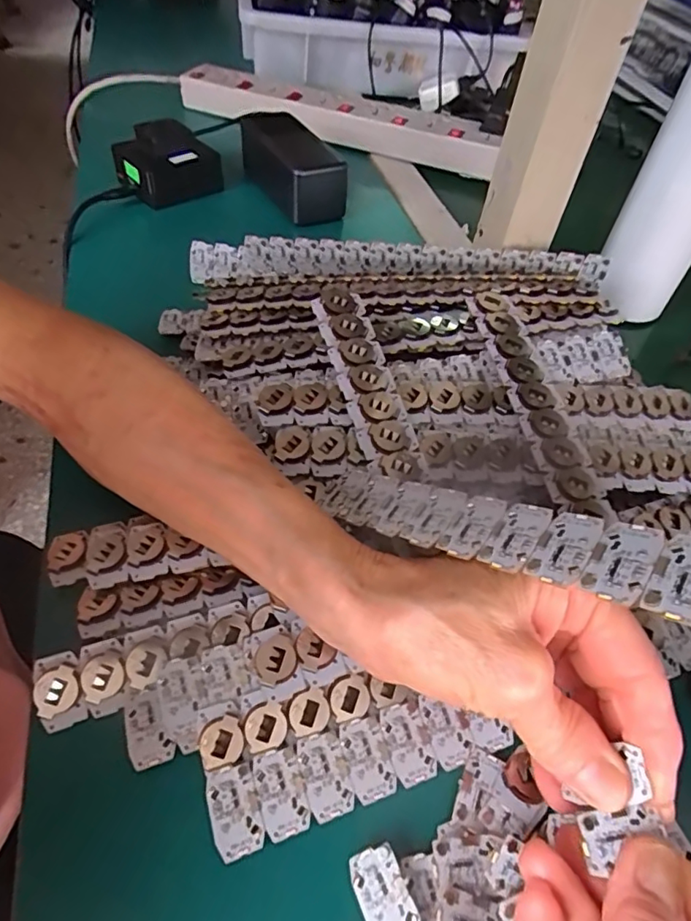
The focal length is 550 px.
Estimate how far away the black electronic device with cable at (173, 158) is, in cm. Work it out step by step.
Edge pixels: (114, 164), (221, 164)
Real size: about 9.8 cm
Size in the image = 221 - 114 = 107 px
Distance = focal length * real size / size in the image = 550 * 9.8 / 107 = 50.4 cm
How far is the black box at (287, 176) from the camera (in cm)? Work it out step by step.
Edge pixels: (242, 116), (343, 217)
Real size: about 13.3 cm
Size in the image = sqrt((343 - 242)^2 + (217 - 116)^2) = 143 px
Distance = focal length * real size / size in the image = 550 * 13.3 / 143 = 51.2 cm
